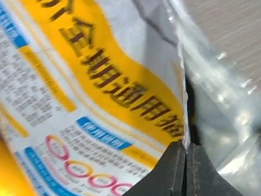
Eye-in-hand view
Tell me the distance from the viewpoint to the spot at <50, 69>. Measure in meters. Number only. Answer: 0.183
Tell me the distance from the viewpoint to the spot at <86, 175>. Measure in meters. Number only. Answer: 0.224
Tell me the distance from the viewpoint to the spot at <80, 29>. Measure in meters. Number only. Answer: 0.162
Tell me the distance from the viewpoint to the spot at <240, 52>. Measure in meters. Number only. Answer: 0.445
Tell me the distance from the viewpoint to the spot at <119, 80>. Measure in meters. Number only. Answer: 0.167
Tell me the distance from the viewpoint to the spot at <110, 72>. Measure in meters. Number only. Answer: 0.166
